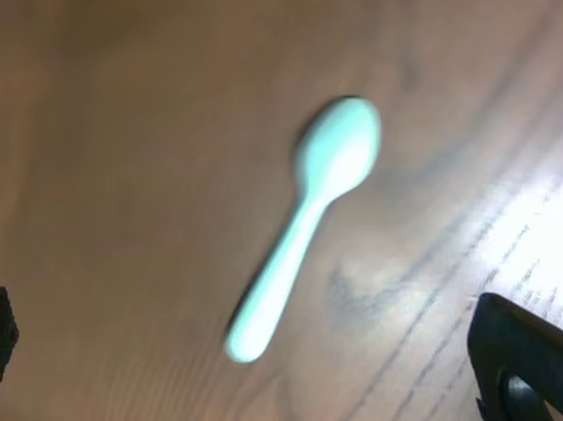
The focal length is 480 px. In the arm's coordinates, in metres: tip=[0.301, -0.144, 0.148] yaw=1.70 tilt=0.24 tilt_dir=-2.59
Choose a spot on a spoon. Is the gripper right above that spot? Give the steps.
Spoon: pixel (338, 149)
Spot straight below the gripper: (267, 158)
Error right in the picture ≈ 0.035 m
Error up in the picture ≈ 0.008 m
Picture right, in the arm's axes = (cos(yaw), sin(yaw)) = (cos(1.70), sin(1.70)) = (-0.129, 0.992)
Picture up, in the arm's axes = (-sin(yaw), cos(yaw)) = (-0.992, -0.129)
Move = error right × picture right + error up × picture up = 0.035 × (-0.129, 0.992) + 0.008 × (-0.992, -0.129) = (-0.012, 0.034) m
New position = tip + move = (0.301, -0.144) + (-0.012, 0.034) = (0.289, -0.110) m
Distance to move = √((-0.012)² + 0.034²) = 0.036 m
Lined up (within 0.02 m)? 0.036 ≥ 0.02, so no
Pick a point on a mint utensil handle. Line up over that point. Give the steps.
Mint utensil handle: pixel (266, 298)
Spot straight below the gripper: (267, 158)
Error right in the picture ≈ 0.000 m
Error up in the picture ≈ -0.079 m
Picture right, in the arm's axes = (cos(yaw), sin(yaw)) = (cos(1.70), sin(1.70)) = (-0.129, 0.992)
Picture up, in the arm's axes = (-sin(yaw), cos(yaw)) = (-0.992, -0.129)
Move = error right × picture right + error up × picture up = 0.000 × (-0.129, 0.992) + (-0.079) × (-0.992, -0.129) = (0.078, 0.010) m
New position = tip + move = (0.301, -0.144) + (0.078, 0.010) = (0.379, -0.134) m
Distance to move = √(0.078² + 0.010²) = 0.079 m
Lined up to begin with (within 0.02 m)? 0.079 ≥ 0.02, so no
